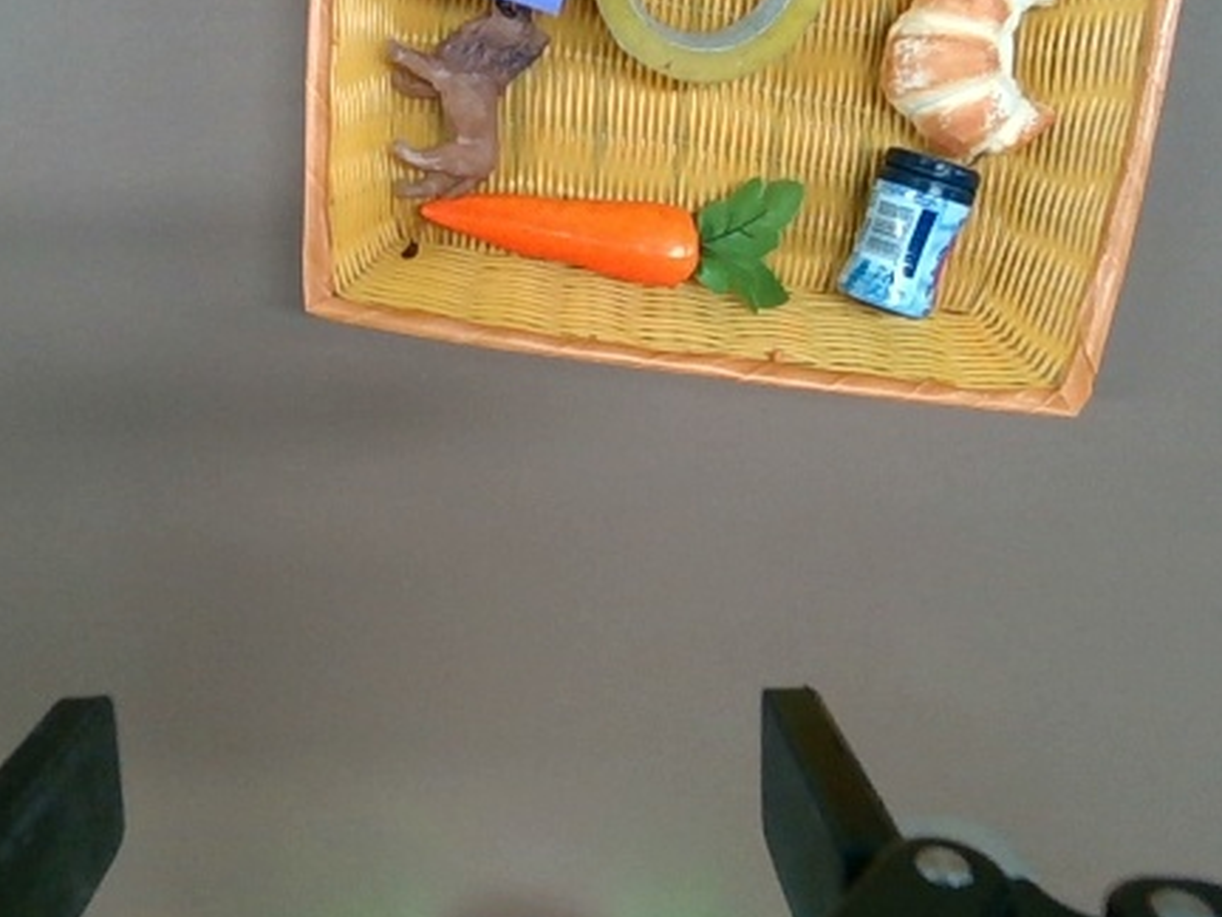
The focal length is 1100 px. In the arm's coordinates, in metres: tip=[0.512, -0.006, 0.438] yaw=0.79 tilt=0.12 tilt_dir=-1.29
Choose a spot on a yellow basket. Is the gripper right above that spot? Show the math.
Yellow basket: pixel (323, 21)
Where the gripper would land: (535, 247)
Gap right in the image ≈ -0.094 m
Gap up in the image ≈ 0.114 m
Image right, in the arm's axes = (cos(yaw), sin(yaw)) = (cos(0.79), sin(0.79)) = (0.704, 0.710)
Image up, in the arm's axes = (-sin(yaw), cos(yaw)) = (-0.710, 0.704)
Move = gap right * image right + gap up * image up = -0.094 * (0.704, 0.710) + 0.114 * (-0.710, 0.704) = (-0.147, 0.014) m
Target = tip + move = (0.512, -0.006) + (-0.147, 0.014) = (0.365, 0.008) m
Distance to move = sqrt((-0.147)^2 + 0.014^2) = 0.148 m
Lined up (within 0.02 m)? 0.148 >= 0.02, so no
